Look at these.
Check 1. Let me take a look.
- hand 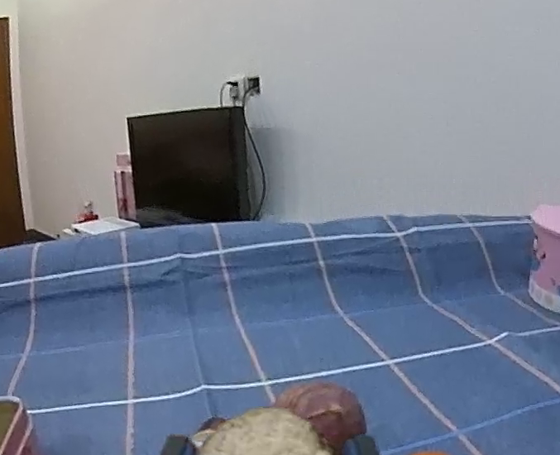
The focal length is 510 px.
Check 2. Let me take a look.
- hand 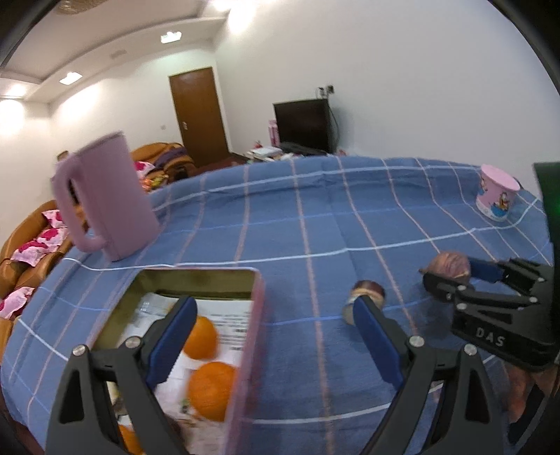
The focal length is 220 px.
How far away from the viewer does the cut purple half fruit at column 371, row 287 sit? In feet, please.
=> The estimated depth of the cut purple half fruit at column 371, row 287 from the camera is 0.5 feet.
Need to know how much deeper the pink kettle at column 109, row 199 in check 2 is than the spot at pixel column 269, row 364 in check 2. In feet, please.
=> From the camera, the pink kettle at column 109, row 199 in check 2 is more distant than the spot at pixel column 269, row 364 in check 2 by 0.4 feet.
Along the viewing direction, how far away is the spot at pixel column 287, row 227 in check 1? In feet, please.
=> The distance between the lens and the spot at pixel column 287, row 227 in check 1 is 1.6 feet.
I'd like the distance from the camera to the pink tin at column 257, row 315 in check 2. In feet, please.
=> Measured from the camera, the pink tin at column 257, row 315 in check 2 is 0.5 feet away.
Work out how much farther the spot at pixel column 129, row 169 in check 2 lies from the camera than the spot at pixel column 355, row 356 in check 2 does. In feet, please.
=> Compared with the spot at pixel column 355, row 356 in check 2, the spot at pixel column 129, row 169 in check 2 is farther from the lens by 0.5 feet.
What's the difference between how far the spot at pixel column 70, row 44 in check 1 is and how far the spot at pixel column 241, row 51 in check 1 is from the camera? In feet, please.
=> The extra depth of the spot at pixel column 70, row 44 in check 1 over the spot at pixel column 241, row 51 in check 1 is 3.9 feet.
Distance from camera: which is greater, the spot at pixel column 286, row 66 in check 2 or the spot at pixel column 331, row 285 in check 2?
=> Of the spot at pixel column 286, row 66 in check 2 and the spot at pixel column 331, row 285 in check 2, the more distant from the viewpoint is the spot at pixel column 286, row 66 in check 2.
